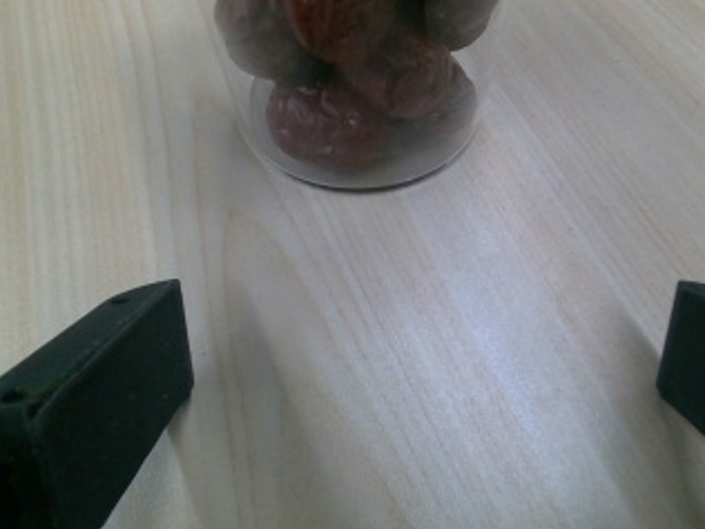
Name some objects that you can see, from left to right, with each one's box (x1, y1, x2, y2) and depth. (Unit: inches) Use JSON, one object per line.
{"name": "clear plastic cup", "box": [214, 0, 500, 190], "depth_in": 3.8}
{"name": "brown dried date", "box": [214, 0, 323, 80], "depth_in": 3.5}
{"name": "brown dried date", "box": [265, 83, 386, 172], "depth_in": 4.0}
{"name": "brown dried date", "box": [339, 29, 453, 118], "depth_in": 3.7}

